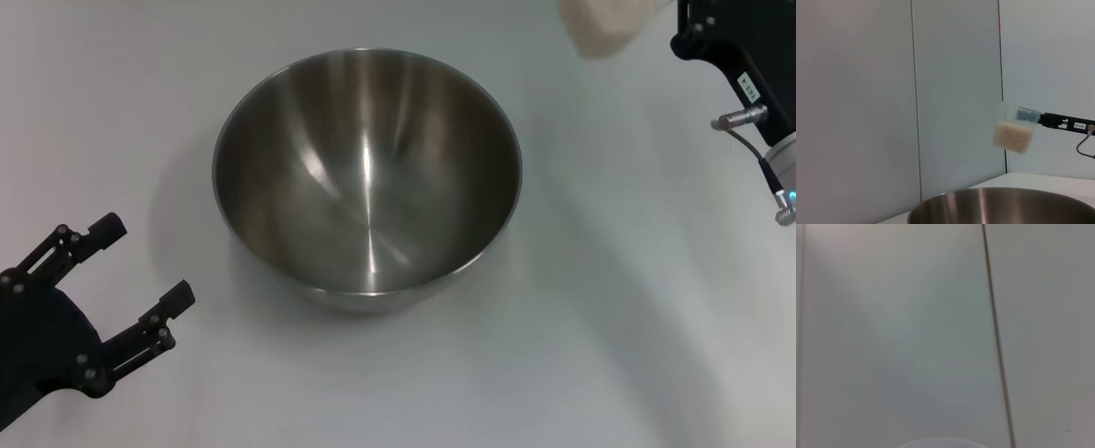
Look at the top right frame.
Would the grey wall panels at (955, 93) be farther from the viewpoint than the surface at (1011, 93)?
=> no
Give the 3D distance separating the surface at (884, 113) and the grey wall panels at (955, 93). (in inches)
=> roughly 9.8 inches
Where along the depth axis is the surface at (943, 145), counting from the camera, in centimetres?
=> The depth is 73.6 centimetres.
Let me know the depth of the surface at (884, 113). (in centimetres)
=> 60.0 centimetres from the camera.
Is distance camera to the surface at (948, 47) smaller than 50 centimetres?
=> no
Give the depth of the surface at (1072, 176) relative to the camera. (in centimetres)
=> The camera is 83.4 centimetres from the surface at (1072, 176).
